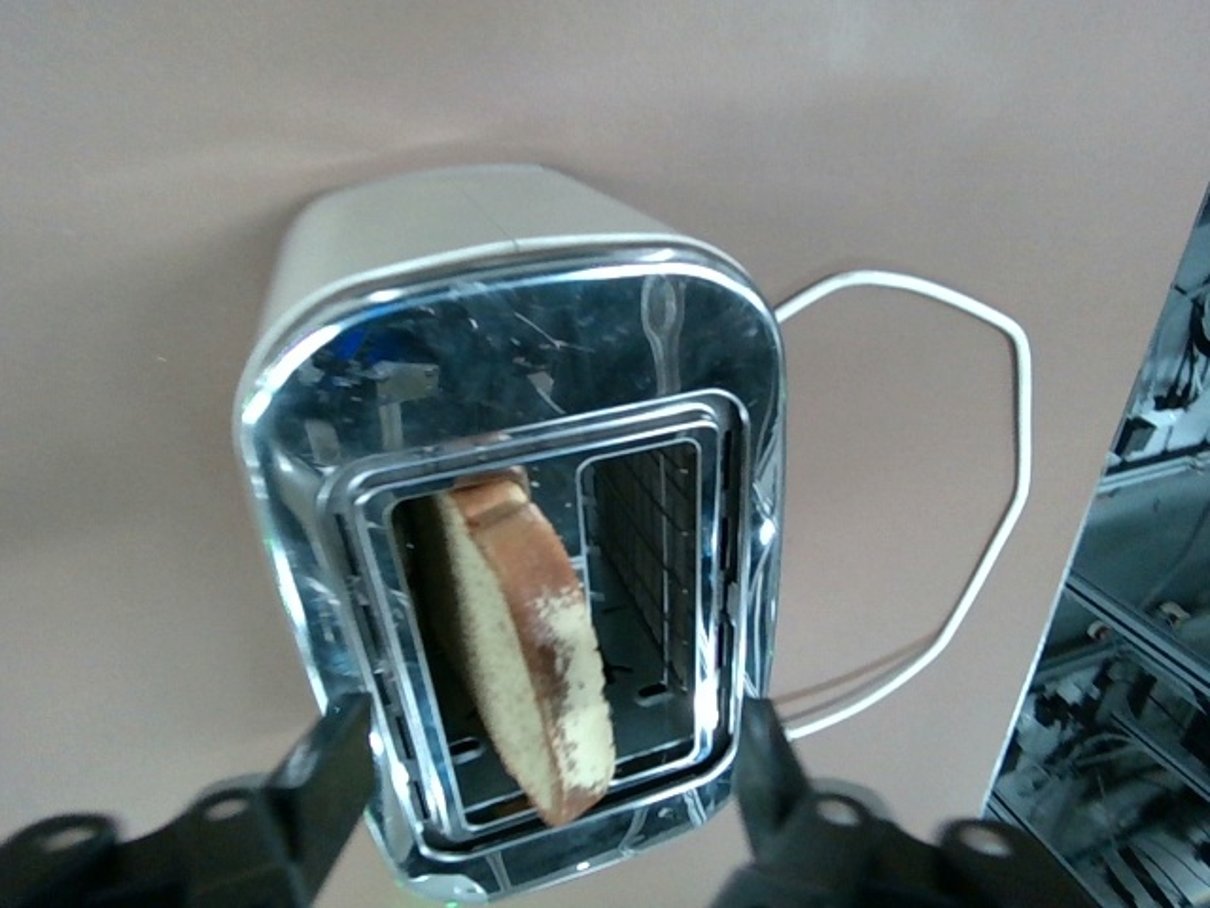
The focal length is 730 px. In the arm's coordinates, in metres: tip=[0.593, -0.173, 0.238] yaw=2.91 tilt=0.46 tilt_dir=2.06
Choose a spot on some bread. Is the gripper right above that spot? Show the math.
Bread: at (520, 646)
Where the gripper would land: (546, 683)
Error right in the image ≈ -0.005 m
Error up in the image ≈ 0.007 m
Image right, in the arm's axes = (cos(yaw), sin(yaw)) = (cos(2.91), sin(2.91)) = (-0.973, 0.230)
Image up, in the arm's axes = (-sin(yaw), cos(yaw)) = (-0.230, -0.973)
Move = error right * image right + error up * image up = -0.005 * (-0.973, 0.230) + 0.007 * (-0.230, -0.973) = (0.003, -0.008) m
Goal = tip + move = (0.593, -0.173) + (0.003, -0.008) = (0.596, -0.181) m
Distance to move = sqrt(0.003^2 + (-0.008)^2) = 0.009 m
Lined up (within 0.02 m)? 0.009 < 0.02, so yes
